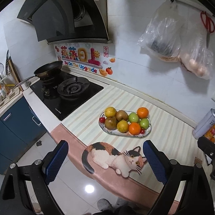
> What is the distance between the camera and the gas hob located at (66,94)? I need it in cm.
67.3 centimeters
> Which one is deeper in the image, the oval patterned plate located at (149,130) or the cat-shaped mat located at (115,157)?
the oval patterned plate
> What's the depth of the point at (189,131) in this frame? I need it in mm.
487 millimeters
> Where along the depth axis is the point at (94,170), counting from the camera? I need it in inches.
14.6 inches
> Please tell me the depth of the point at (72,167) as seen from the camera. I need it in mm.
1023 millimeters
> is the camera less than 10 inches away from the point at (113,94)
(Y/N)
N
